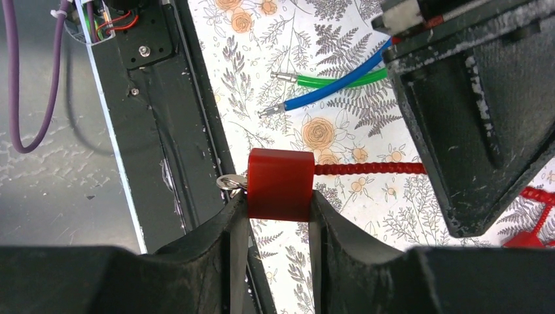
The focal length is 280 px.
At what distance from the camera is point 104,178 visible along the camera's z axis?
37.7 cm

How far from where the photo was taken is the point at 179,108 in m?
0.369

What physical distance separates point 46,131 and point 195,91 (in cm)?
21.9

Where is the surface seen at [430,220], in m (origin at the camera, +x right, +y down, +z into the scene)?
(0.181, 0.073, 0.339)

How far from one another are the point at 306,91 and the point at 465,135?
0.871ft

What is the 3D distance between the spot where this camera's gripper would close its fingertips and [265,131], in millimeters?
218

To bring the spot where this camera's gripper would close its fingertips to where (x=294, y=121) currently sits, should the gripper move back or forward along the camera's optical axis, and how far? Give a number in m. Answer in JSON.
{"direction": "forward", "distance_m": 0.207}

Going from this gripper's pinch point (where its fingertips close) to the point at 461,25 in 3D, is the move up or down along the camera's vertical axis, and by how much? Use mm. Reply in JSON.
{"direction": "up", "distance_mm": 57}

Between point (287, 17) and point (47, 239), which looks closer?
point (287, 17)

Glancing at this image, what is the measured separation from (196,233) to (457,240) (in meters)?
0.351

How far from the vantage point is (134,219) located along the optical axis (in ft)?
1.222

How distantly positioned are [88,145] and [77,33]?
15.7cm

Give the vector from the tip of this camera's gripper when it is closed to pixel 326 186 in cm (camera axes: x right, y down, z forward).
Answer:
(5.9, 1.4, 20.3)

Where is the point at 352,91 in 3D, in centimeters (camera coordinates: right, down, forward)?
(8.9, -8.5, 34.9)

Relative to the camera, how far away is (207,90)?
1.205 feet

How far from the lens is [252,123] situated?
0.361m

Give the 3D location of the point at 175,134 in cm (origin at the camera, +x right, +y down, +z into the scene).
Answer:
(-13.7, -3.4, 36.9)

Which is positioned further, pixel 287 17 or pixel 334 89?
pixel 287 17

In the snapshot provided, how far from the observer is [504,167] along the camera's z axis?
0.337ft

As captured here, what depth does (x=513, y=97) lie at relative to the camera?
9.1 cm

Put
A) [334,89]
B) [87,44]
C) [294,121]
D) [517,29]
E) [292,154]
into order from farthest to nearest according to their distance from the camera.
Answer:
[87,44] > [294,121] > [334,89] > [292,154] > [517,29]

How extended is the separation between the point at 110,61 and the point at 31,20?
136 mm

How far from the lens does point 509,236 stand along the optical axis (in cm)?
33.0

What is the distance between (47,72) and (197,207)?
28.5cm

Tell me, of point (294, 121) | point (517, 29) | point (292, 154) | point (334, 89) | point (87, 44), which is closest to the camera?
point (517, 29)

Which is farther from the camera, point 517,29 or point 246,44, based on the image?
point 246,44

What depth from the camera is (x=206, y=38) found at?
1.208 ft
